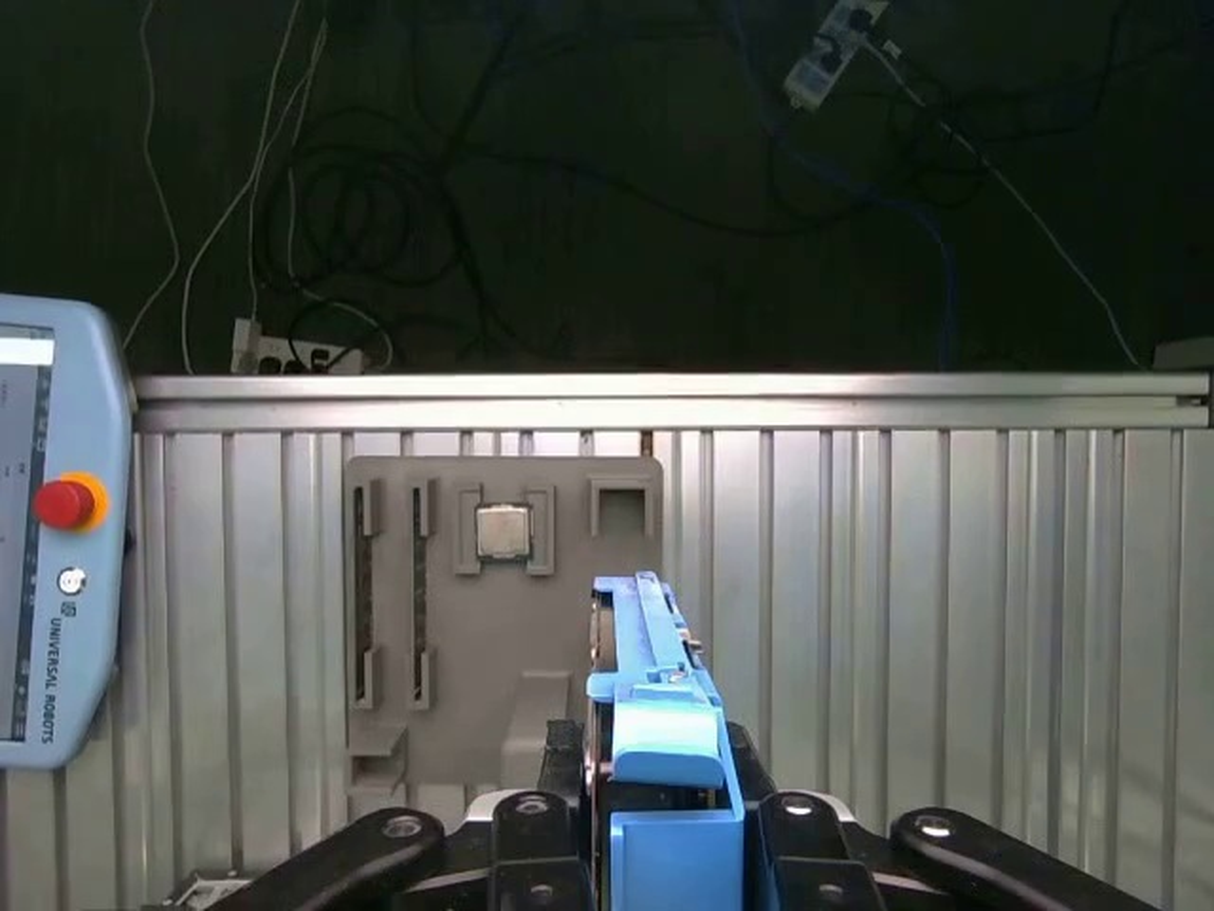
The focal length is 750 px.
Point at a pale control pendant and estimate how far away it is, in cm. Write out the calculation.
Pixel: (48, 572)
Edges: (67, 300), (67, 762)
Size in the image = 762 - 300 = 462 px
Real size ≈ 29.0 cm
Depth = focal length × real size / size in the image = 750 × 29.0 / 462 = 47.1 cm
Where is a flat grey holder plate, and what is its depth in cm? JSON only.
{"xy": [408, 629], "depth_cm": 48.7}
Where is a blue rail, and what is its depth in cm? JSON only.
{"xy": [664, 750], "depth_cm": 11.7}
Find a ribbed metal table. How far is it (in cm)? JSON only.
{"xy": [949, 629], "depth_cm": 50.6}
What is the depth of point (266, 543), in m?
0.499
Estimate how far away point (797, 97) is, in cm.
132.5
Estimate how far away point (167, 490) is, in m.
0.498
